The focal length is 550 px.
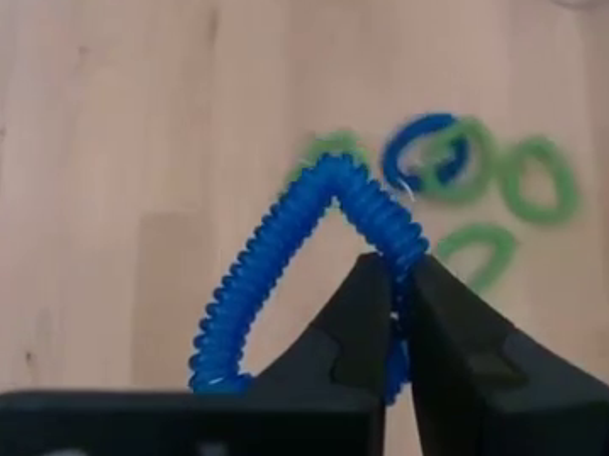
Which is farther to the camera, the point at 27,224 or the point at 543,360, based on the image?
the point at 27,224

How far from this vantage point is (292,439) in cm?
3.5

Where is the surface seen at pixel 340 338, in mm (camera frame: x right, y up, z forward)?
(5, -14, 72)

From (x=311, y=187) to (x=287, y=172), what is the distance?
0.808 ft

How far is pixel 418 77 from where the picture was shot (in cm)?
35.2

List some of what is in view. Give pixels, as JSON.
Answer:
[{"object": "blue keychain", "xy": [284, 260]}]

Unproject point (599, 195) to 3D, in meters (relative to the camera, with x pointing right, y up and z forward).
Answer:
(0.182, 0.020, 0.326)

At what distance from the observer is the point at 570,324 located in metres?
0.315

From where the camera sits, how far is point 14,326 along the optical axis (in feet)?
1.161

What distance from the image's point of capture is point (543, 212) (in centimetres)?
32.8

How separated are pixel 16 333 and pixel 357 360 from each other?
34.3cm

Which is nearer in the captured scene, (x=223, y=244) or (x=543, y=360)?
(x=543, y=360)

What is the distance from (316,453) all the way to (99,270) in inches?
13.51

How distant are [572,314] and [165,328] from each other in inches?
9.58

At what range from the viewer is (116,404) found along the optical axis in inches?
1.46

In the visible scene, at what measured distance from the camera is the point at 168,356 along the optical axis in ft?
1.112

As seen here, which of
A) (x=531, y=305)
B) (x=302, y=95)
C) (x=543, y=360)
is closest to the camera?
(x=543, y=360)

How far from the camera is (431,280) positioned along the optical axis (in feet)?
0.298
